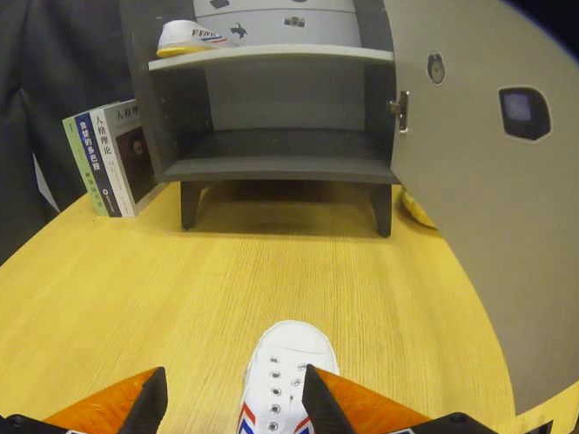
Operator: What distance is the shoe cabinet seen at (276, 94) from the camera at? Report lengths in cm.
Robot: Close to 53.5 centimetres.
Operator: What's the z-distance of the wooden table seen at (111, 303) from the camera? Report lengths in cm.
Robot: About 26.6 centimetres.
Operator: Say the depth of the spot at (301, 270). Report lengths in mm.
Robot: The spot at (301, 270) sits about 332 millimetres away.
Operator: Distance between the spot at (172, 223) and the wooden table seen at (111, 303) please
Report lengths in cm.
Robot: Roughly 18.8 centimetres in a straight line.
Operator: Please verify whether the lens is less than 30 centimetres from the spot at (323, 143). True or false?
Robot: false
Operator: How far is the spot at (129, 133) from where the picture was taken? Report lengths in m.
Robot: It's roughly 0.420 metres from the lens.
